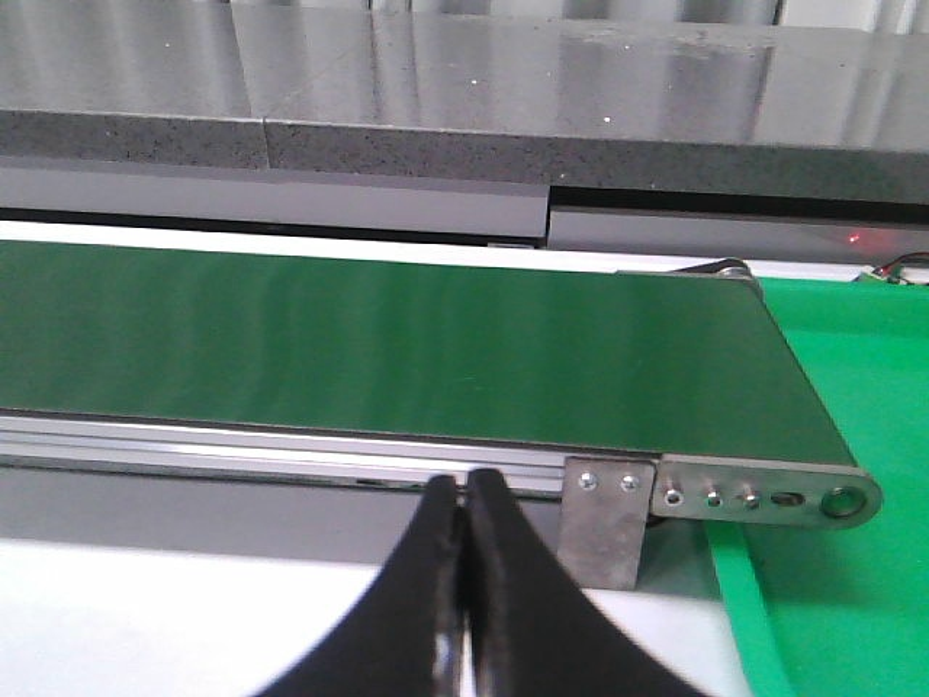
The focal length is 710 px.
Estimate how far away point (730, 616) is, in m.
0.262
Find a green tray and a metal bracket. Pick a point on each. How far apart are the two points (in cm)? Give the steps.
Green tray: at (828, 606), depth ≈ 29.4 cm
Metal bracket: at (604, 492), depth ≈ 27.5 cm
Difference in the image plane ≈ 10.7 cm
Depth difference = 29.4 - 27.5 = 1.9 cm
Straight-line distance = √(difference in the image plane² + depth difference²) = √(10.7² + 1.9²) = 10.9 cm
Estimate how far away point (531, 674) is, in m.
0.063
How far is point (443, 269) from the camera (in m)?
0.395
